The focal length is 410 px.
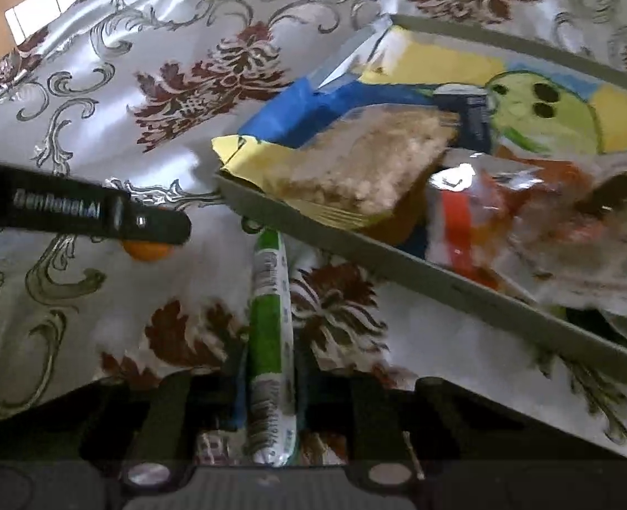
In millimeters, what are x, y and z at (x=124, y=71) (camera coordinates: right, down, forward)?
(-180, -180, 342)

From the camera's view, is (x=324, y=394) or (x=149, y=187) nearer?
(x=324, y=394)

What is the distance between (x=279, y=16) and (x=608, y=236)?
14.31 inches

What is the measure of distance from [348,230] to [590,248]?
0.385ft

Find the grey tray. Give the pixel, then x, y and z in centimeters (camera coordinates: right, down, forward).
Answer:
(375,252), at (3.0, -0.1, 19.5)

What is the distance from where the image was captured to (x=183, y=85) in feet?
1.19

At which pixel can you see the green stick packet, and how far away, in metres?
(269, 329), 0.121 metres

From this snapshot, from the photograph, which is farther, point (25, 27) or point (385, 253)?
point (25, 27)

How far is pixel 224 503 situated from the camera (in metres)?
0.05

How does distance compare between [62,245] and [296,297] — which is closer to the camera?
[296,297]

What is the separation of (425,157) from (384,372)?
0.383ft

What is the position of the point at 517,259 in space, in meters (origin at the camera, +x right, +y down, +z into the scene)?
(0.093, 0.002, 0.170)

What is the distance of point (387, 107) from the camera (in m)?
0.25

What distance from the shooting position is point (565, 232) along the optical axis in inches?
6.56

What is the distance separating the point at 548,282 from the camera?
152mm

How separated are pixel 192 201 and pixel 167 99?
5.92 inches

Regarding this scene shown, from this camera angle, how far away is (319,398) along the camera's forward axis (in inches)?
3.53

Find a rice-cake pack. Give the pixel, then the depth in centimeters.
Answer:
(365, 163), 20.8 centimeters

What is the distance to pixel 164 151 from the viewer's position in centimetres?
27.1

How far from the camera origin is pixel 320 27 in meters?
0.37
